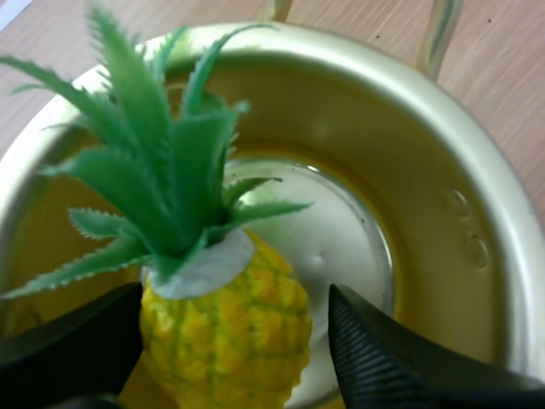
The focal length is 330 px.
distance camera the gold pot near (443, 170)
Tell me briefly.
Looks like 0.097 meters.

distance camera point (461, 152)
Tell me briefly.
Looks like 0.088 meters.

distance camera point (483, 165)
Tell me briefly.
Looks like 0.086 meters.

